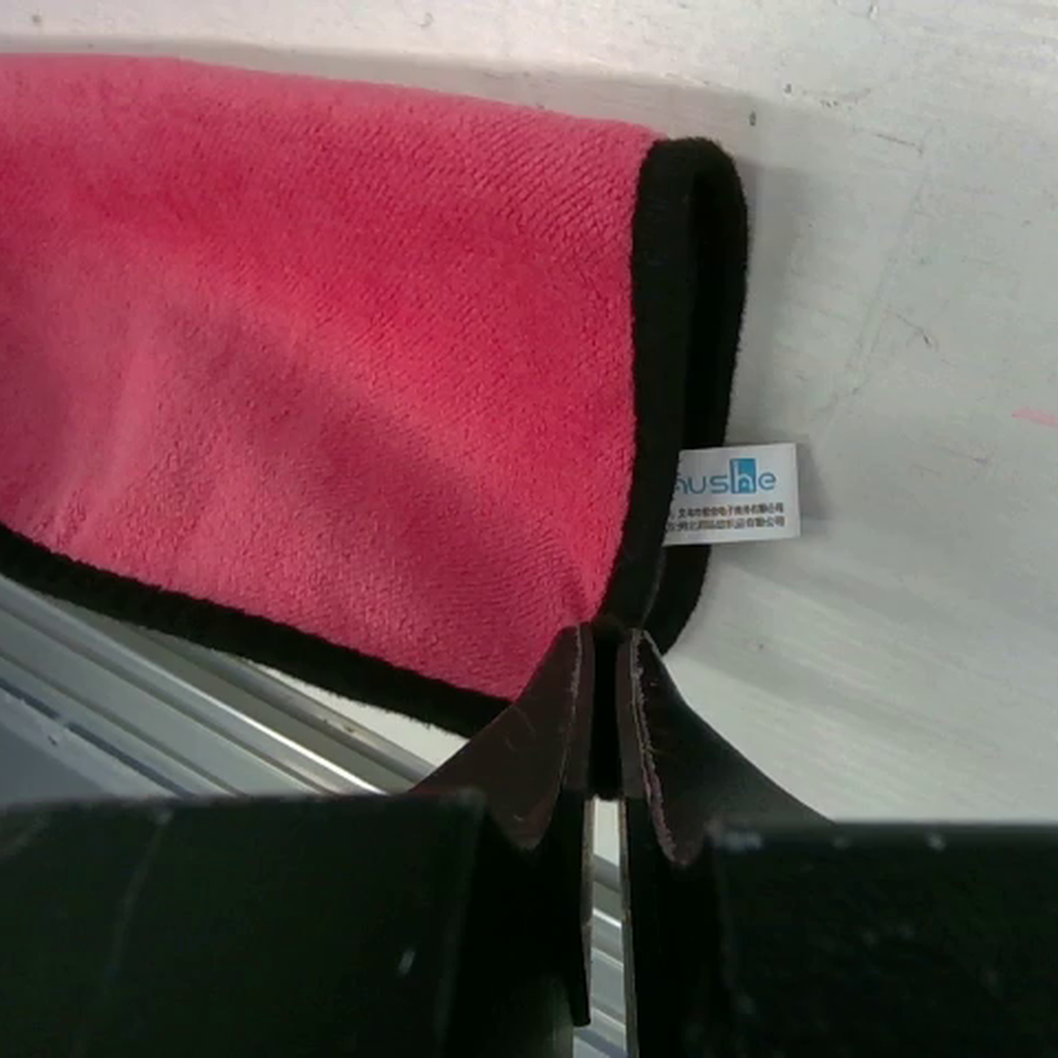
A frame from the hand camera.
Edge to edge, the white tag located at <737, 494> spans 0.026 m.
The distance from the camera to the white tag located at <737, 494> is 0.189 m.
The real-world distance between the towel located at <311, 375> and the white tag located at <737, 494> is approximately 0.109 m.
